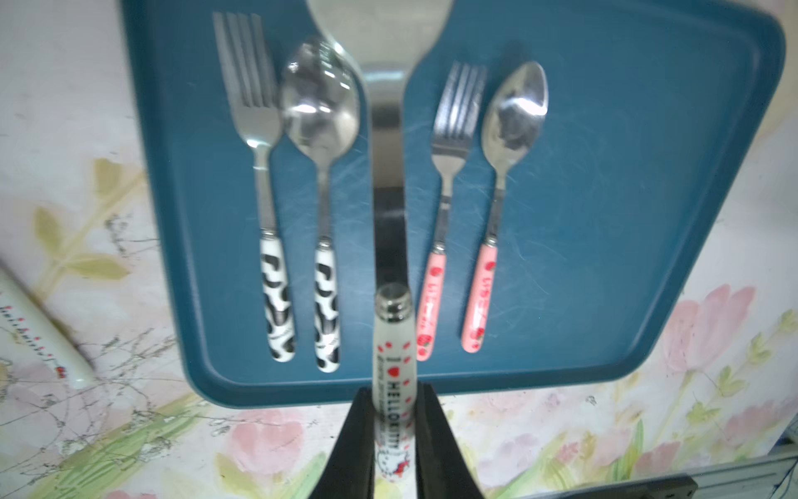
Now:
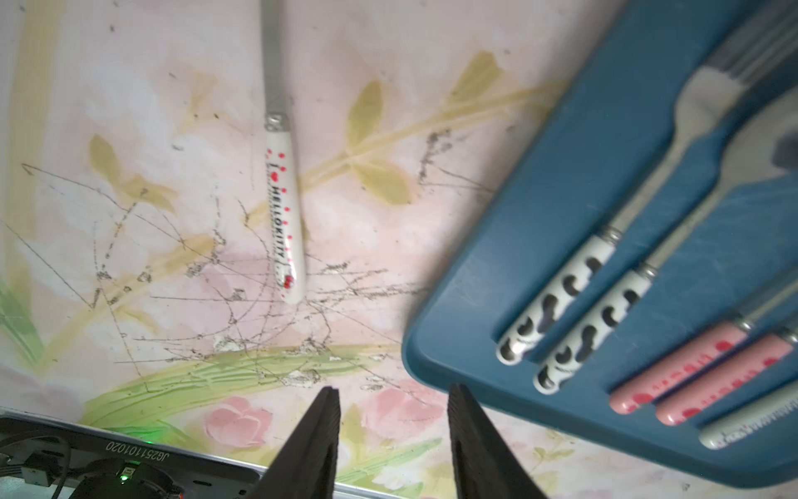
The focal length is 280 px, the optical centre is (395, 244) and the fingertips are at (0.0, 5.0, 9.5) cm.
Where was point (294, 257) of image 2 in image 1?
[56, 351]
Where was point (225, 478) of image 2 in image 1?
out of view
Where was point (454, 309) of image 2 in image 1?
[221, 334]
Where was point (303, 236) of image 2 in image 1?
[63, 332]
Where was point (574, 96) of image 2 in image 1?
[164, 161]
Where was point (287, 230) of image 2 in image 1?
[32, 334]
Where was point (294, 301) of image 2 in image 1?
[88, 385]
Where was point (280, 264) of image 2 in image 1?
[47, 361]
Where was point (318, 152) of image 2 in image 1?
[33, 269]
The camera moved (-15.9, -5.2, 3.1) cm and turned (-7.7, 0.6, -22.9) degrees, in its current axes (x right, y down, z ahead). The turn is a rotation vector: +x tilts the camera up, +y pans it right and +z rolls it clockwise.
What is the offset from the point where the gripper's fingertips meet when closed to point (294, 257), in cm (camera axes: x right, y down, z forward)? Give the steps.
In image 1: (56, 351)
Lens distortion: small
Without the rotation = (56, 351) rotated by (7.7, -0.6, 22.9) degrees = (44, 173)
Shift in x = 44 - 294 = -250 px
Pixels from centre = 44 - 395 = -351 px
Depth = (focal length * move right - pixels from centre * move ahead) / shift = (280 * (-15.9) - (-351) * 3.1) / (-250) = (-4452 - (-1088.1)) / (-250) = -3363.9 / (-250) = 13.5 cm
Right of the camera = (x - centre x) * depth / focal length = (294 - 395) * 13.5 / 280 = -4.9 cm
Down from the camera = (y - centre y) * depth / focal length = (257 - 244) * 13.5 / 280 = 0.6 cm
From the fingertips = (right, down, depth) - fingertips = (-4.9, 0.6, 13.5) - (0.0, 5.0, 9.5) = (-4.9, -4.4, 4.0) cm
Between the fingers? no
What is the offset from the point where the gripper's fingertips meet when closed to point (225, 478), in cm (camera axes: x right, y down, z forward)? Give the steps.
In image 1: out of view, so can't triangulate
Depth: about 24.4 cm
Right of the camera: about -14.8 cm
Down from the camera: about 19.1 cm
From the fingertips = (right, down, depth) - fingertips = (-14.8, 19.1, 24.4) - (0.0, 5.0, 9.5) = (-14.8, 14.1, 14.9) cm
Between the fingers? no
